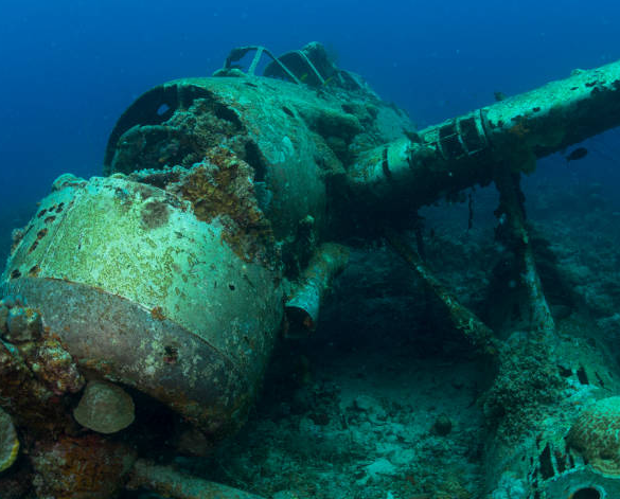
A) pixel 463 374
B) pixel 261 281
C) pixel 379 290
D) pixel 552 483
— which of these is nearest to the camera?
pixel 552 483

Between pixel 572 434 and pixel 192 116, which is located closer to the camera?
pixel 572 434

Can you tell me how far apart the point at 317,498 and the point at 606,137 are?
192ft

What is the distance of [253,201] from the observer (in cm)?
544

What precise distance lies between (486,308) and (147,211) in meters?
6.25

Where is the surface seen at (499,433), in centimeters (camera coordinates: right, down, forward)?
(186, 181, 545)

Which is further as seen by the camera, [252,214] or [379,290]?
[379,290]

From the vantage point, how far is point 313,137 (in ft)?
26.5

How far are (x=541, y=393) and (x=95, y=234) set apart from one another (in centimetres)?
433

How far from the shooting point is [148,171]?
554cm

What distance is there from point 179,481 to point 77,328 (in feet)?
4.90

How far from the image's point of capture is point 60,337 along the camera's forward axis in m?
4.30

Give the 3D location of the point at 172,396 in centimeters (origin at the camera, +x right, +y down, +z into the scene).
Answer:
(-106, 114, 441)

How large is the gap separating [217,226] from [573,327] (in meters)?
4.66

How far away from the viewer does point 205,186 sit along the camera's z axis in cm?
526

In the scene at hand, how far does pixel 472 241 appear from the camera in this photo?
15.9 meters

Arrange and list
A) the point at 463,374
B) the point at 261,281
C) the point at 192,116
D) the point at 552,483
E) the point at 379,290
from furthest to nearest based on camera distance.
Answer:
the point at 379,290, the point at 463,374, the point at 192,116, the point at 261,281, the point at 552,483

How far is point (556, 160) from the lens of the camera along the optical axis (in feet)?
129

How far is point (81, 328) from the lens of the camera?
14.1 feet

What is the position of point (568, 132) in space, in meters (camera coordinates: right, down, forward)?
(3.80, -1.71, 8.33)

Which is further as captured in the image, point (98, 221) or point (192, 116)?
point (192, 116)

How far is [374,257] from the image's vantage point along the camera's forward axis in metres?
13.4

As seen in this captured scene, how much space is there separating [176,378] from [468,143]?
5432 millimetres
